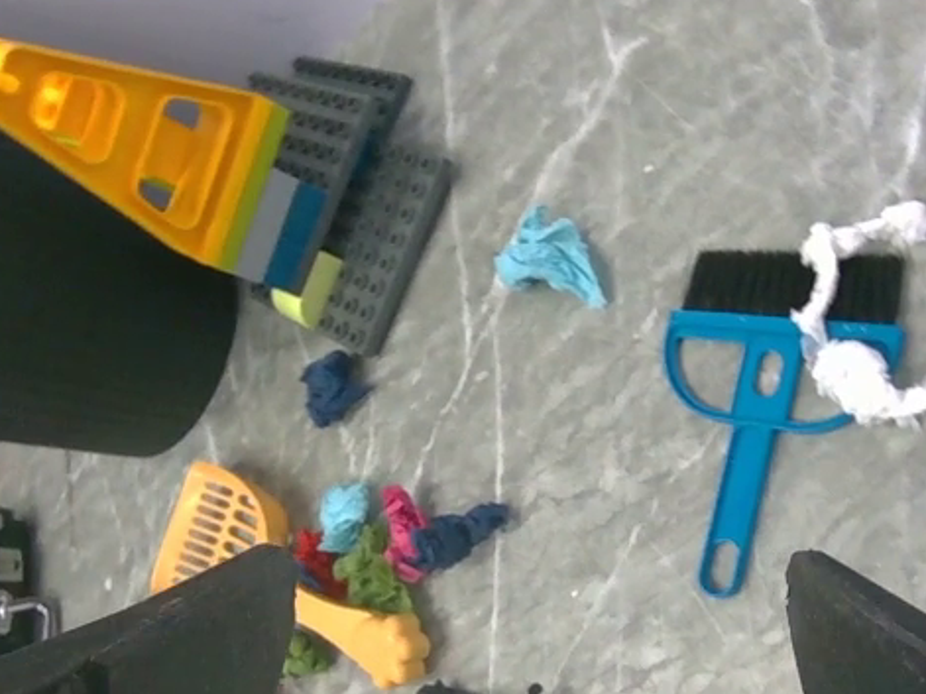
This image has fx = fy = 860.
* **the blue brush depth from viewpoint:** 15 inches.
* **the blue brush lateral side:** Right.
